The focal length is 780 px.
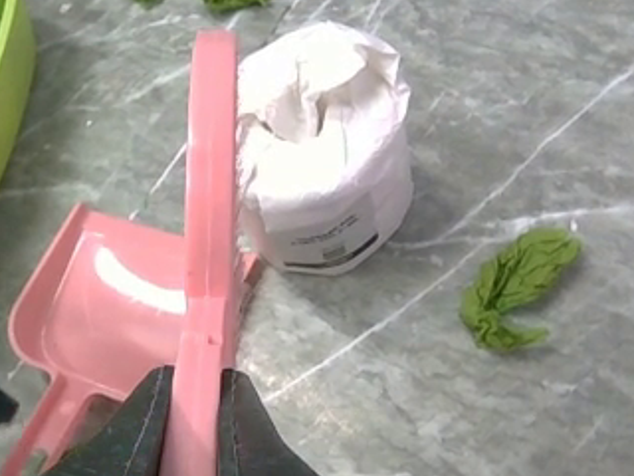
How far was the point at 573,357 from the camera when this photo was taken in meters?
0.463

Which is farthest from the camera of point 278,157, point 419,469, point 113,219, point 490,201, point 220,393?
point 113,219

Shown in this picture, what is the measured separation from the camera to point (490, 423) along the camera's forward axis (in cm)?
45.3

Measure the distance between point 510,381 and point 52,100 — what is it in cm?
40.1

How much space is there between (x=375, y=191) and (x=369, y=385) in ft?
0.390

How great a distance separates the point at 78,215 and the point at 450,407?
0.945 feet

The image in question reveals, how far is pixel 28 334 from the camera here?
19.70 inches

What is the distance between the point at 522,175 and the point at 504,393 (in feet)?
0.469

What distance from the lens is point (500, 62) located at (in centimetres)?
55.6

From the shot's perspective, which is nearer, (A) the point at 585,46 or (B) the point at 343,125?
(B) the point at 343,125

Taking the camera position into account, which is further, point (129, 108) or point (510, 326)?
point (129, 108)

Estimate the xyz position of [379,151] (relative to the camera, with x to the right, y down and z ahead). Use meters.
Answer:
(0.031, -0.044, 0.415)

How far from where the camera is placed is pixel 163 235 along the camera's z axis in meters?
0.536

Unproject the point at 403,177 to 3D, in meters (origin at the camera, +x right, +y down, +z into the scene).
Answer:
(0.050, -0.035, 0.474)

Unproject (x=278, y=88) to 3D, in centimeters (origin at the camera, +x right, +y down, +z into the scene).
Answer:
(-2.2, -8.1, 43.2)

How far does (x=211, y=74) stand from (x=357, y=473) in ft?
1.105

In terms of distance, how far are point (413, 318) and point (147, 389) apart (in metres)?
0.373

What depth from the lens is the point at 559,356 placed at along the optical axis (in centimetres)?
46.5

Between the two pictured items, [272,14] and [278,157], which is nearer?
[278,157]

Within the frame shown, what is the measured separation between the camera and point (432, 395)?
465mm

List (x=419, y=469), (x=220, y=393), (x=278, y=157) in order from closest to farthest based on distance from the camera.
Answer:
(x=220, y=393) < (x=278, y=157) < (x=419, y=469)

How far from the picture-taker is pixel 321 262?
48.1 centimetres

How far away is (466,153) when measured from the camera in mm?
529
